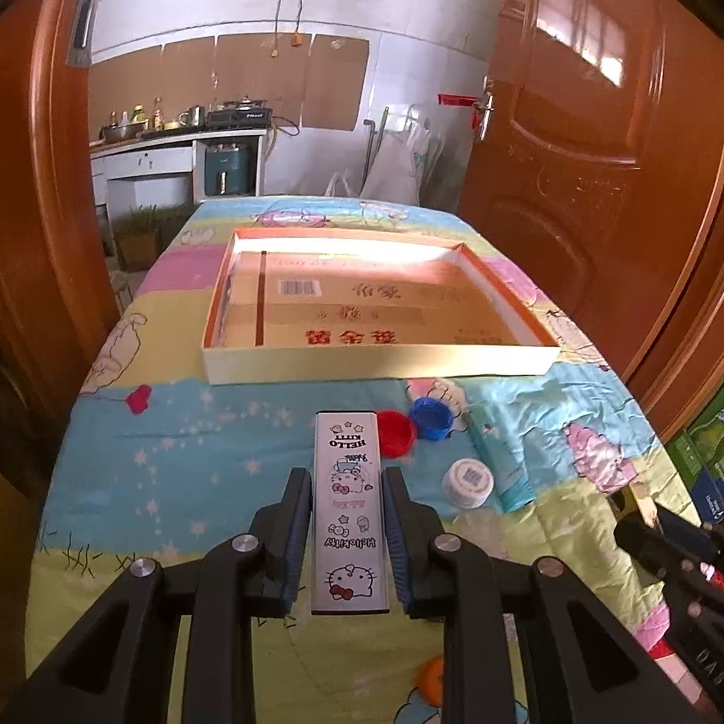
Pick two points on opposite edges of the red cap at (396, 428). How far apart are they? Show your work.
True size: about 3.1 cm
Edges: (395, 410), (399, 457)
Size in the image = sqrt((399 - 395)^2 + (457 - 410)^2) = 47 px
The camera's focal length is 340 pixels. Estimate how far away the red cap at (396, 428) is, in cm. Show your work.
Distance from the camera = focal length * true size / size in the image = 340 * 3.1 / 47 = 22.4 cm
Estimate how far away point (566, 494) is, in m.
0.197
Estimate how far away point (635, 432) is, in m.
0.255
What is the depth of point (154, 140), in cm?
107.2
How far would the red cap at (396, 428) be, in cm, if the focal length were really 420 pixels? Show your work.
Distance from the camera = focal length * true size / size in the image = 420 * 3.1 / 47 = 27.7 cm
